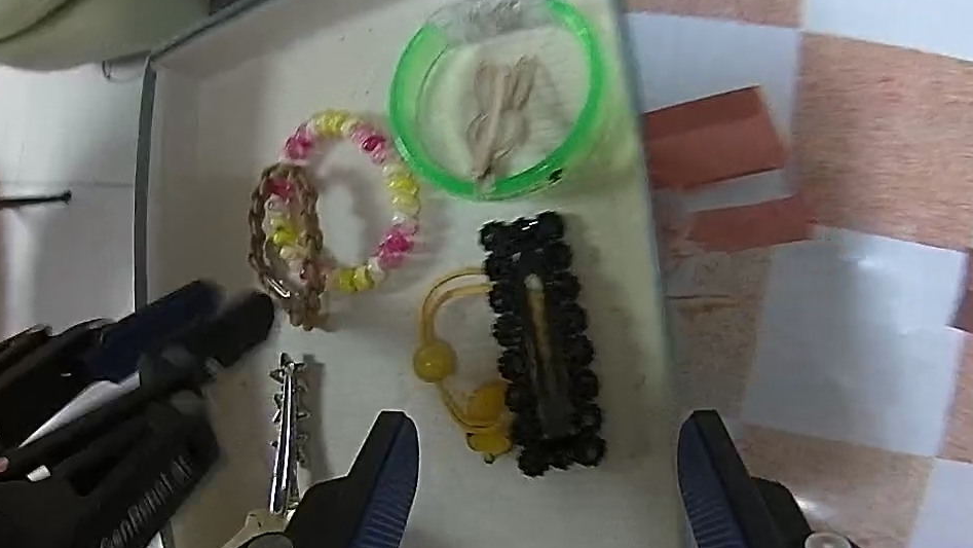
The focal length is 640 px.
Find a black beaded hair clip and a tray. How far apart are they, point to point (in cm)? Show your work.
Black beaded hair clip: pixel (553, 386), depth ≈ 19.1 cm
Tray: pixel (588, 544), depth ≈ 19.7 cm
Offset in the image plane ≈ 5.7 cm
Depth offset = 19.7 - 19.1 = 0.6 cm
Total distance = sqrt(offset in the image plane^2 + depth offset^2) = sqrt(5.7^2 + 0.6^2) = 5.7 cm
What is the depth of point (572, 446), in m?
0.19
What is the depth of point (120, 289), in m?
1.12
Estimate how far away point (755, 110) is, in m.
0.19
